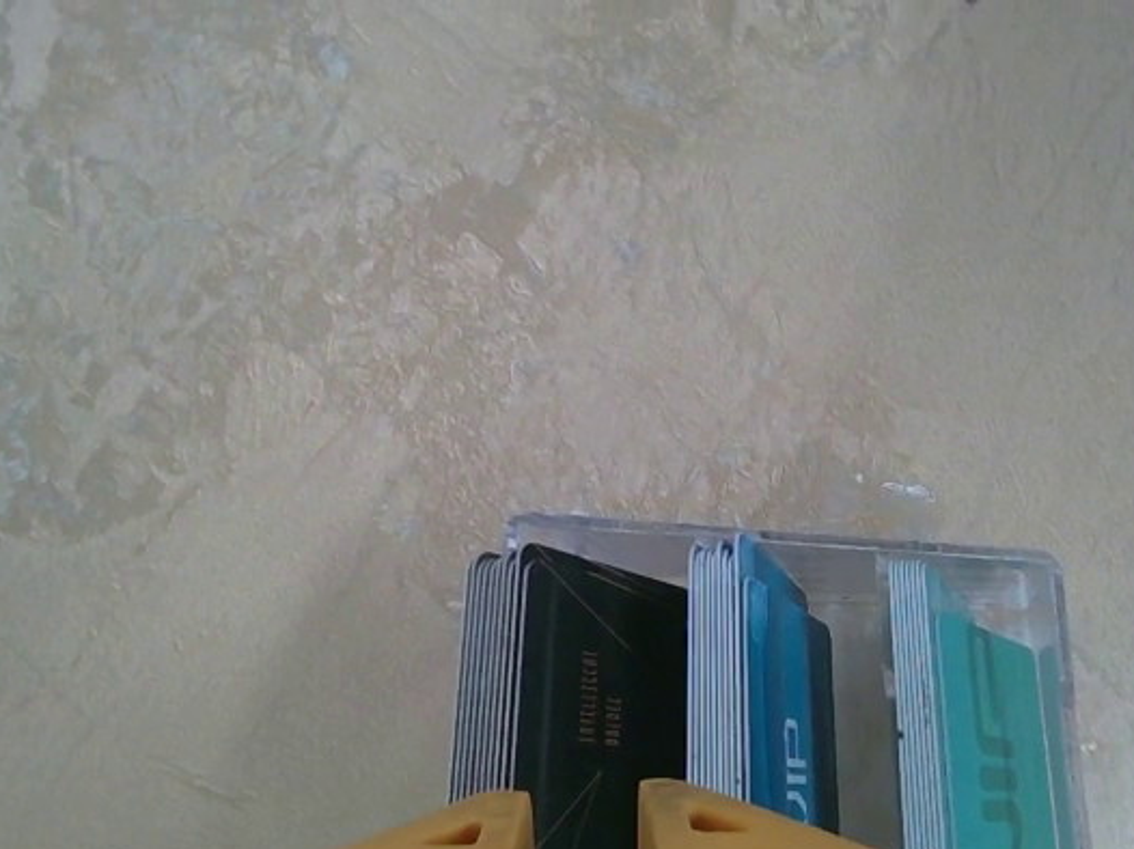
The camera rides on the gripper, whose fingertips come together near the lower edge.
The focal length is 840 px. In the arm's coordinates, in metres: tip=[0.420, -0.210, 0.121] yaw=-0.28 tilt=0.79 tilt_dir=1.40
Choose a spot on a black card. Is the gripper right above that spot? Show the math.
Black card: pixel (602, 688)
Going straight down, the gripper lands at: (600, 814)
Error right in the image ≈ 0.000 m
Error up in the image ≈ 0.020 m
Image right, in the arm's axes = (cos(yaw), sin(yaw)) = (cos(-0.28), sin(-0.28)) = (0.961, -0.276)
Image up, in the arm's axes = (-sin(yaw), cos(yaw)) = (0.276, 0.961)
Move = error right × image right + error up × image up = 0.000 × (0.961, -0.276) + 0.020 × (0.276, 0.961) = (0.006, 0.019) m
Target = tip + move = (0.420, -0.210) + (0.006, 0.019) = (0.426, -0.191) m
Length of the move = √(0.006² + 0.019²) = 0.01992 m
Lined up (within 0.02 m)? 0.01992 < 0.02, so yes
